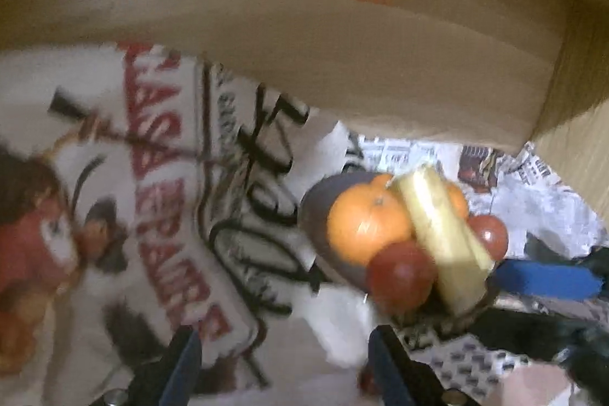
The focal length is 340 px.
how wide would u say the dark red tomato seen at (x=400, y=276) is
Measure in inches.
I'd estimate 1.7 in.
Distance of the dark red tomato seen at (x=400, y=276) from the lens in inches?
I'd estimate 7.4 in.
